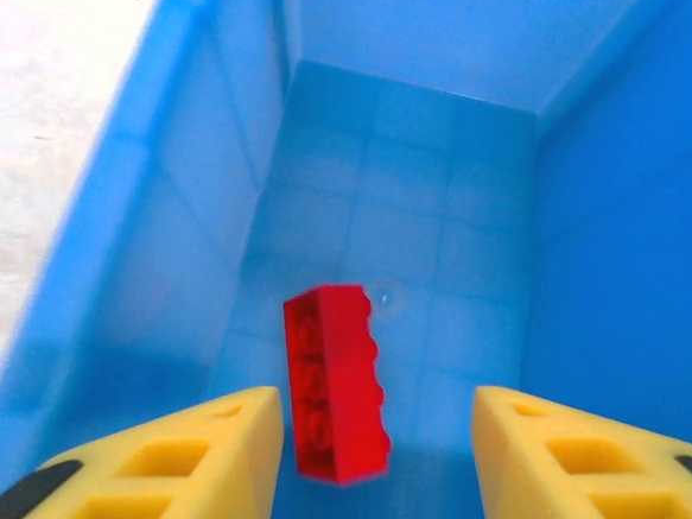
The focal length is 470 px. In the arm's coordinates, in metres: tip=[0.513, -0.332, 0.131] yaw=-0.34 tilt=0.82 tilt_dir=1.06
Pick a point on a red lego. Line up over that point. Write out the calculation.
Red lego: at (336, 383)
Where the gripper would land: (346, 411)
Error right in the image ~ -0.003 m
Error up in the image ~ 0.008 m
Image right, in the arm's axes = (cos(yaw), sin(yaw)) = (cos(-0.34), sin(-0.34)) = (0.943, -0.333)
Image up, in the arm's axes = (-sin(yaw), cos(yaw)) = (0.333, 0.943)
Move = error right * image right + error up * image up = -0.003 * (0.943, -0.333) + 0.008 * (0.333, 0.943) = (0.000, 0.009) m
Goal = tip + move = (0.513, -0.332) + (0.000, 0.009) = (0.513, -0.323) m
Length of the move = sqrt(0.000**2 + 0.009**2) = 0.009 m
Lined up before the move (within 0.02 m)? 0.009 < 0.02, so yes
